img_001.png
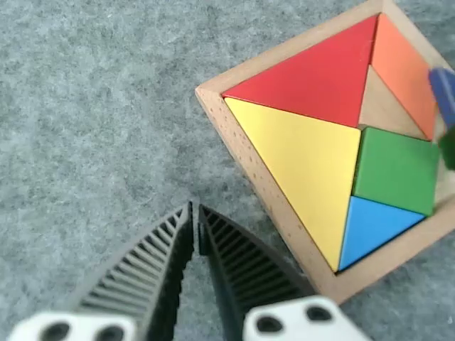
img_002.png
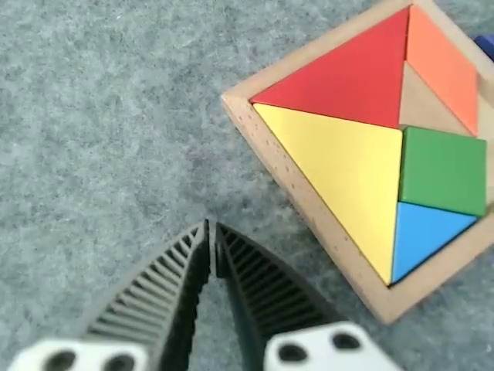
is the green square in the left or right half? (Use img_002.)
Right

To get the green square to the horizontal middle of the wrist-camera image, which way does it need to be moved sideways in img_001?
Left

